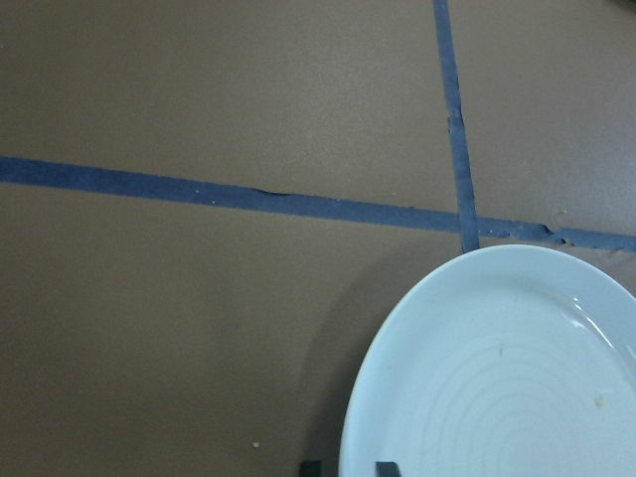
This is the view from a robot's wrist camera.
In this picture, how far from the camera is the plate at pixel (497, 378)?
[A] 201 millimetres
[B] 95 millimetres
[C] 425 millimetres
A
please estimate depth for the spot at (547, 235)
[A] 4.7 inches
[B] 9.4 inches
B
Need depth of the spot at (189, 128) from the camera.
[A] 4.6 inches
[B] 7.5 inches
B
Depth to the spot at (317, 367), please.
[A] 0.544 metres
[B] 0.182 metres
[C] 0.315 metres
B
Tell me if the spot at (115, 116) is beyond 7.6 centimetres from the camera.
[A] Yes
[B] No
A
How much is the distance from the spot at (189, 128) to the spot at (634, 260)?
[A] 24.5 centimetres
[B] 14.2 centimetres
A
